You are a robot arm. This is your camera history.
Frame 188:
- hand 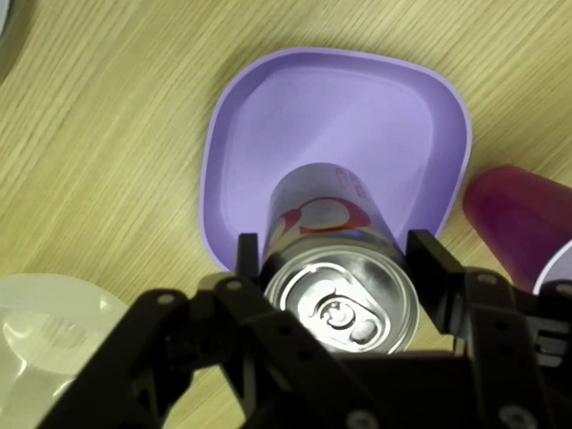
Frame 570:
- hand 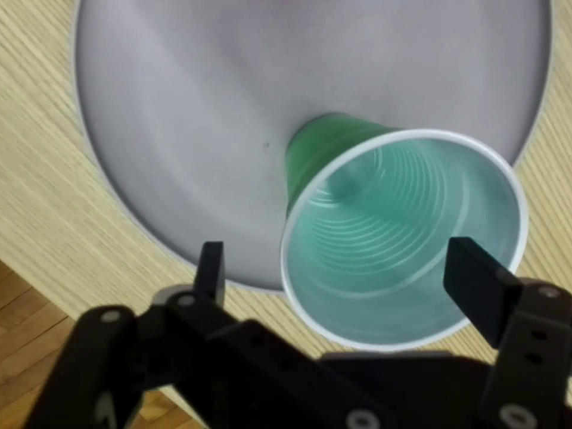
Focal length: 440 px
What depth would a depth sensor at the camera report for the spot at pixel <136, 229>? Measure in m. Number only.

0.26

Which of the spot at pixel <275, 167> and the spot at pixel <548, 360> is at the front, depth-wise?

spot at pixel <548, 360>

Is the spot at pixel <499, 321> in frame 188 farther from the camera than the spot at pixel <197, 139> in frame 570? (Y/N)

N.

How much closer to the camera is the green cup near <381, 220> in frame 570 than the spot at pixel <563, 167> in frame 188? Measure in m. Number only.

0.11

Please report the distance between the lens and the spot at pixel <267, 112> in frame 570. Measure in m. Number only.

0.25

